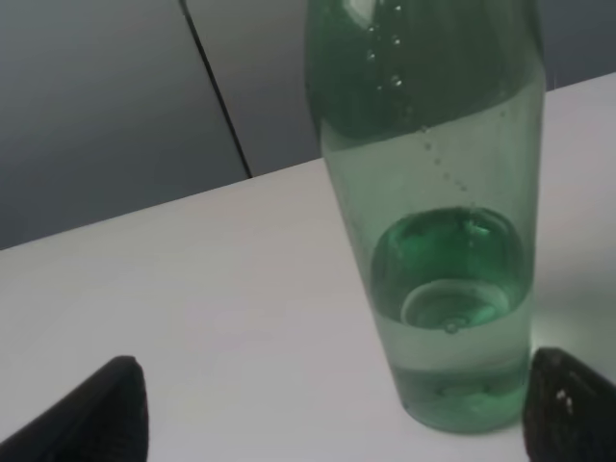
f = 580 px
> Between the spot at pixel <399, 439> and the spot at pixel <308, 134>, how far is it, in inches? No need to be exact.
14 in.
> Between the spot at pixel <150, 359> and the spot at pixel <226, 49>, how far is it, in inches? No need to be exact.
11 in.
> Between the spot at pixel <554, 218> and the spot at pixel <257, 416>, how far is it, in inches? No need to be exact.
7 in.
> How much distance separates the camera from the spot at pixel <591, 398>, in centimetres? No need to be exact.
10 cm.
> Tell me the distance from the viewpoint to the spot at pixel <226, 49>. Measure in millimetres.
492 mm.
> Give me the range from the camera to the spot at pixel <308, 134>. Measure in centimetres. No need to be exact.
55 cm.
